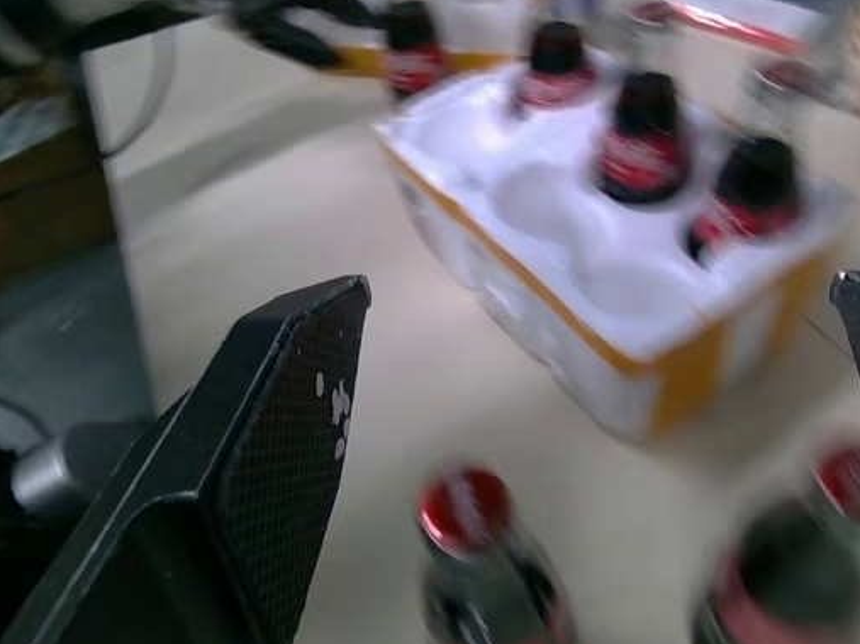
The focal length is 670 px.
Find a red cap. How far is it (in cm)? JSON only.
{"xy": [463, 512], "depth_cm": 19.0}
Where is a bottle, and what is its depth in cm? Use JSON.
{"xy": [497, 610], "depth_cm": 21.4}
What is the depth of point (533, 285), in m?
0.329
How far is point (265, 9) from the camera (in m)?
0.475
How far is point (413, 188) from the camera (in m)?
0.420
